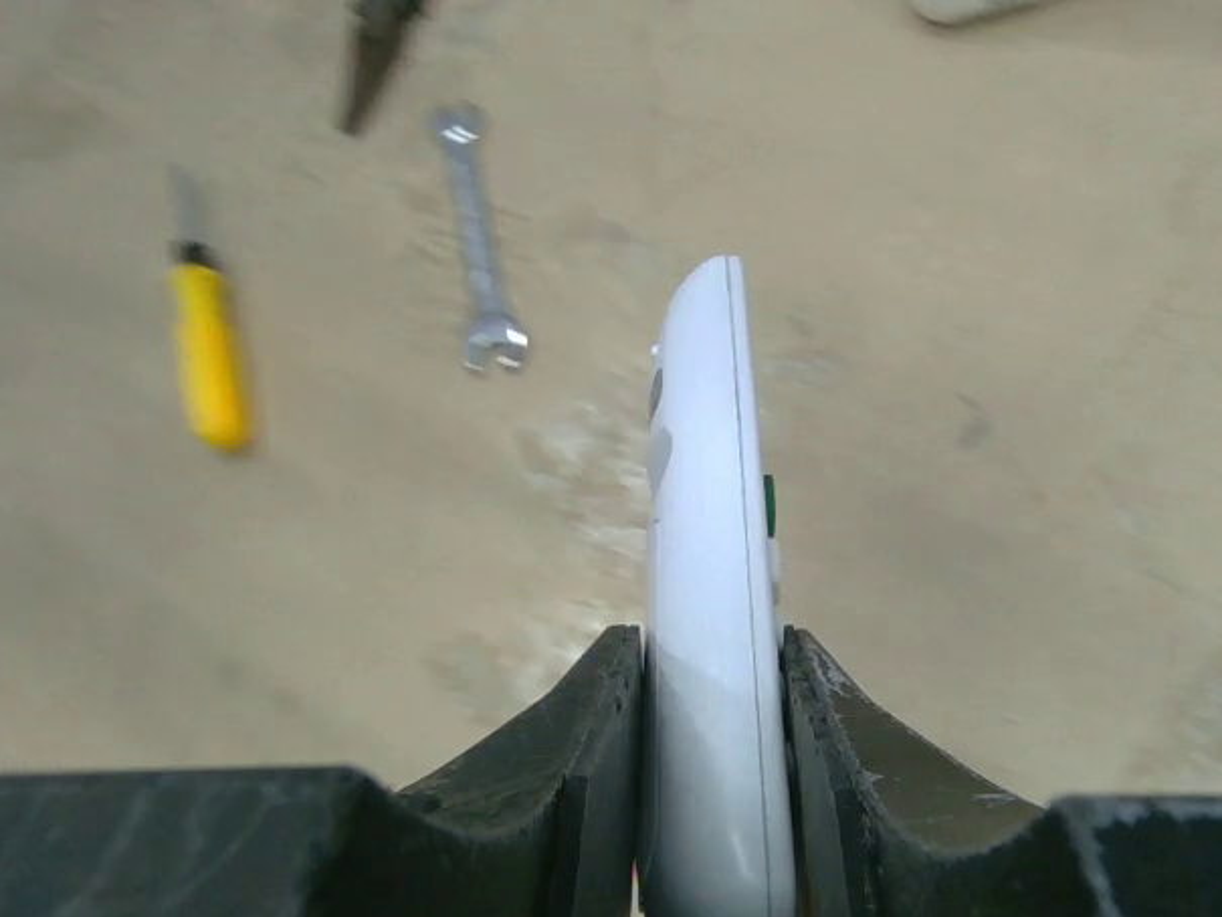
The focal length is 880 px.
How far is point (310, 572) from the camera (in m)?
0.317
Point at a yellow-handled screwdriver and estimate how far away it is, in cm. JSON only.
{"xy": [209, 354], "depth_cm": 34.0}
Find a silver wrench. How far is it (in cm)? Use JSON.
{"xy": [481, 243], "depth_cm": 34.8}
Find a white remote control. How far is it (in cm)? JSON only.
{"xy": [714, 507], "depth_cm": 14.1}
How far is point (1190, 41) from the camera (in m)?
0.318
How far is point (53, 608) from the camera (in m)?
0.334
